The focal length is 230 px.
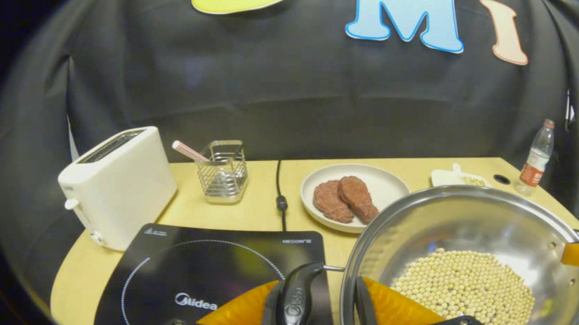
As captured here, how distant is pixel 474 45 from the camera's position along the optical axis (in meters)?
0.419

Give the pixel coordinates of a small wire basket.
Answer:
[224,169]

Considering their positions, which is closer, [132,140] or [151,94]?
[132,140]

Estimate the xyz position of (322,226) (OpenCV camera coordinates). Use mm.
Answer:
(55, 126, 369)

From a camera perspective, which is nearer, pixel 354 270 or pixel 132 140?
pixel 354 270

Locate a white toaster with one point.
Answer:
[118, 184]

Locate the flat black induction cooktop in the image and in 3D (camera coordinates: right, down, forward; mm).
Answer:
[203, 272], at (-112, 149, 231)

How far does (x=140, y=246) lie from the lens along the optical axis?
0.888ft

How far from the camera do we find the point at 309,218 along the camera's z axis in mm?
395

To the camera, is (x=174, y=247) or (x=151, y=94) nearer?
(x=174, y=247)

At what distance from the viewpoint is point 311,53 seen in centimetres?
49.9

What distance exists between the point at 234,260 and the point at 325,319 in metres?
0.137

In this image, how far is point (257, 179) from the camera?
1.801ft

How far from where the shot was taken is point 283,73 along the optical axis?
527 millimetres

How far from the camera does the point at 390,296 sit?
3.79 inches

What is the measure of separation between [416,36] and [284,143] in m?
0.515

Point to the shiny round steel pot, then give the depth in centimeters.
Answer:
(470, 243), 18.2 centimeters

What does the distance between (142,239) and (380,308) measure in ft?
1.160

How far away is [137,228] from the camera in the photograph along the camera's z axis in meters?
0.329

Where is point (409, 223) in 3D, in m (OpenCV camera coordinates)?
(0.117, 0.068, 0.190)

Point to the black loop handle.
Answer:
(297,305)

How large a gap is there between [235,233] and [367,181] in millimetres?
317
